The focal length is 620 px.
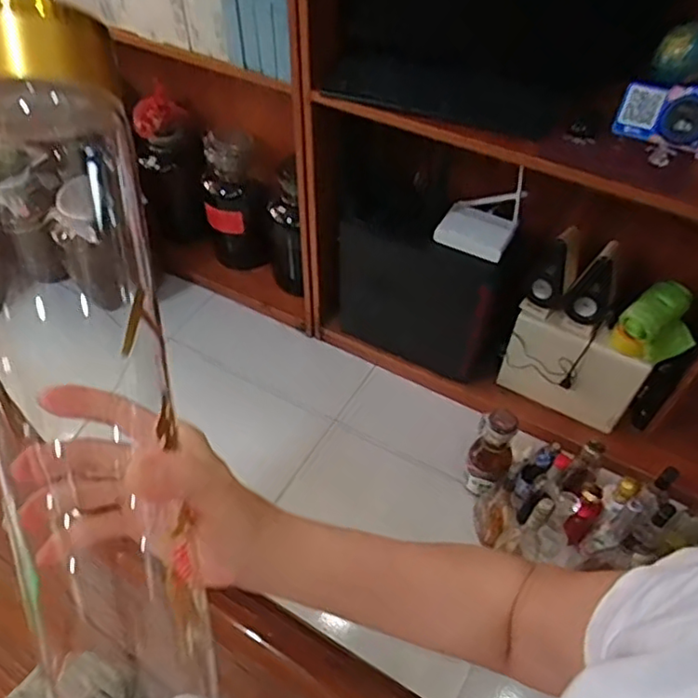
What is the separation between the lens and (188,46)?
1.347 meters

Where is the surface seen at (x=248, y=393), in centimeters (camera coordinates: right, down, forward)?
(-26.5, 12.2, 161.4)

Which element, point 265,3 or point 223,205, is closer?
point 265,3

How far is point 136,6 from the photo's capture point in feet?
4.391

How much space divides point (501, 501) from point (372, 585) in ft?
3.557

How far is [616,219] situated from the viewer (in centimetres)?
137.6

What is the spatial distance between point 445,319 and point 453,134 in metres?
0.488

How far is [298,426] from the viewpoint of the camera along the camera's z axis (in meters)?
1.574

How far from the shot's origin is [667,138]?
1172mm

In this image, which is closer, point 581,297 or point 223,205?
point 581,297

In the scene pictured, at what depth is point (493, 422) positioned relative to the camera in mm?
1340

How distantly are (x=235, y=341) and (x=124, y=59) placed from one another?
0.736m

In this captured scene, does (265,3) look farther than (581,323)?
No

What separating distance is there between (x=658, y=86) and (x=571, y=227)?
360 mm

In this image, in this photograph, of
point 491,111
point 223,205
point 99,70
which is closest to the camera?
point 99,70

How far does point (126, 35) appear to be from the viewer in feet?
4.546

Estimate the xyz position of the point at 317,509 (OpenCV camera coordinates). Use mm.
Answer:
(-75, 387, 1438)

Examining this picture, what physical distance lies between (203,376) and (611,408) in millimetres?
1026

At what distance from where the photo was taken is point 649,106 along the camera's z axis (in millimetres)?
1167

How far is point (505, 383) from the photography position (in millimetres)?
1609

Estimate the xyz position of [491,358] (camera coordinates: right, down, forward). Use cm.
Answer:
(35.5, 3.3, 157.8)

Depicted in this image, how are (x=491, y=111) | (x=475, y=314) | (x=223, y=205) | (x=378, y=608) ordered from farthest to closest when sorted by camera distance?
(x=223, y=205), (x=475, y=314), (x=491, y=111), (x=378, y=608)

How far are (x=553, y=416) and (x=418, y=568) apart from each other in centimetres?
132.1
